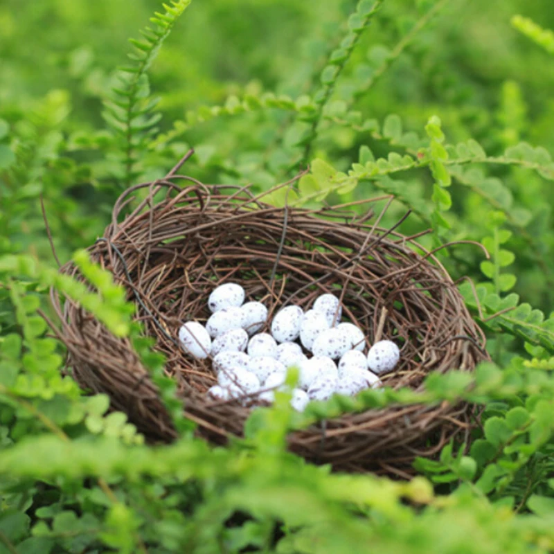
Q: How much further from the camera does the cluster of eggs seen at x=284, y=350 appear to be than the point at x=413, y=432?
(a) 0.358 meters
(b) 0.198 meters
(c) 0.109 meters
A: c
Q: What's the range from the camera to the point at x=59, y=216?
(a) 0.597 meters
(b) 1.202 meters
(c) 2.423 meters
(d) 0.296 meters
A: a
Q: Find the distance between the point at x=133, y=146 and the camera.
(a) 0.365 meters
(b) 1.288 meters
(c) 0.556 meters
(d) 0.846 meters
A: c
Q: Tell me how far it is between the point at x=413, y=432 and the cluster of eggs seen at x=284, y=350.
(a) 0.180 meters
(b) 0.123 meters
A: b
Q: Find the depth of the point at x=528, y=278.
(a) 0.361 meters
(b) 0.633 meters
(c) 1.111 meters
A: b
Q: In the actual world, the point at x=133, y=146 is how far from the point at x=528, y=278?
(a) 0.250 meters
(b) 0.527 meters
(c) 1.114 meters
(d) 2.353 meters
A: a
